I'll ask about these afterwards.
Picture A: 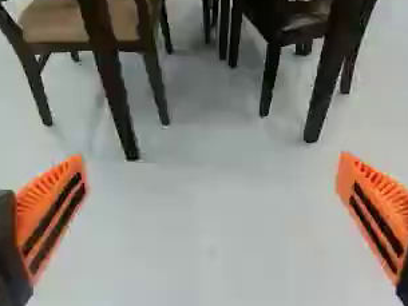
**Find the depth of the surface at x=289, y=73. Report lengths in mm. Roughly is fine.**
1528 mm

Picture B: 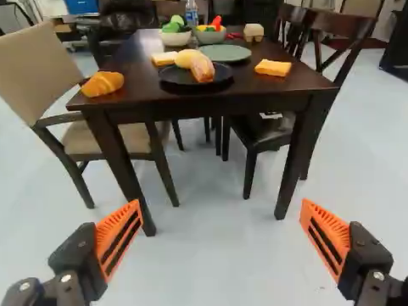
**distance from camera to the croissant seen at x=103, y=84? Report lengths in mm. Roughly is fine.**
610 mm

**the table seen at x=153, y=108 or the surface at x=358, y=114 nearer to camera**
the table seen at x=153, y=108

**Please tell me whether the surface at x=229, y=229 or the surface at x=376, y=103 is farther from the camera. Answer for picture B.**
the surface at x=376, y=103

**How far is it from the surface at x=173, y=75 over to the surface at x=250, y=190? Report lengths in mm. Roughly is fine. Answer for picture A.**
706 mm

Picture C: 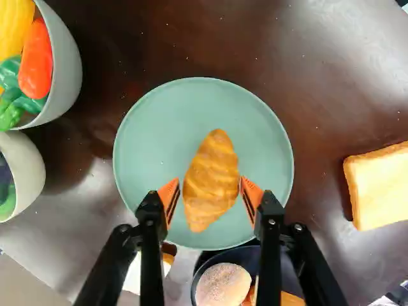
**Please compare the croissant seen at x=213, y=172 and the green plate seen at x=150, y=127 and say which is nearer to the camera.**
the croissant

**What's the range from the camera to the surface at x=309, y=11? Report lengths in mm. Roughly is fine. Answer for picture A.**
1068 mm

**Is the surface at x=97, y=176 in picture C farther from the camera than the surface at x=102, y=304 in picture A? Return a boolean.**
false

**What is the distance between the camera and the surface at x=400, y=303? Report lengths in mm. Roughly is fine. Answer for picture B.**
88 mm

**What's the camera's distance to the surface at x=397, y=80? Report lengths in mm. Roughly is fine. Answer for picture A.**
1504 mm

